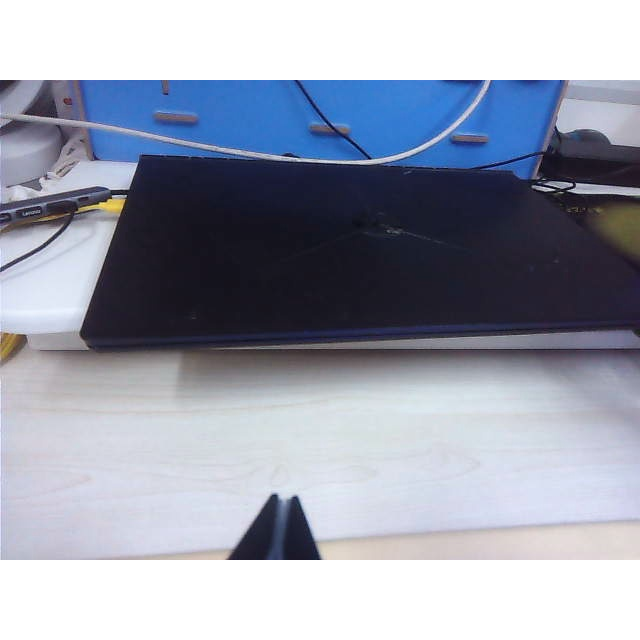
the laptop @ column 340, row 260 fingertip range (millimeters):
219
